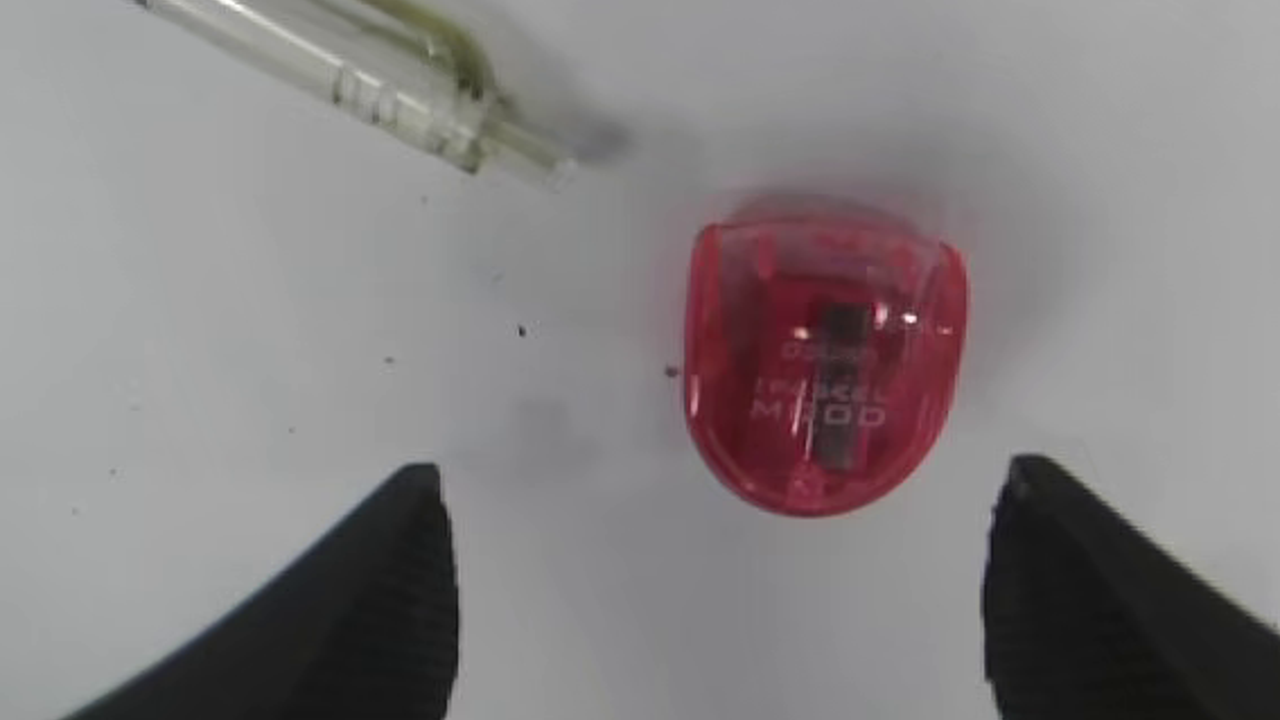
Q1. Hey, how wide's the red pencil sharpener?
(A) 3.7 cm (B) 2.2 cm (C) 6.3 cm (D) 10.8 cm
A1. A

